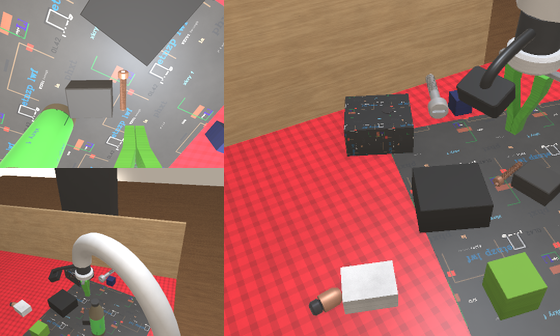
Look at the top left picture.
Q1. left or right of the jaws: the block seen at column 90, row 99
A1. left

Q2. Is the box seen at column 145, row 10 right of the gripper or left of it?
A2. right

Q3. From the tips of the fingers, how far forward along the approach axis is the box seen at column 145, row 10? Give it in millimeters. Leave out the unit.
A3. 42

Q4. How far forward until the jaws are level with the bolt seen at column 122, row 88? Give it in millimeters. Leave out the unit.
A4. 79

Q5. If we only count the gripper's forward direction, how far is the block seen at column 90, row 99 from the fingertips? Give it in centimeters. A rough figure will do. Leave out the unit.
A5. 6

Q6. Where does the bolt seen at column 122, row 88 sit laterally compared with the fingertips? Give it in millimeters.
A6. 12 left

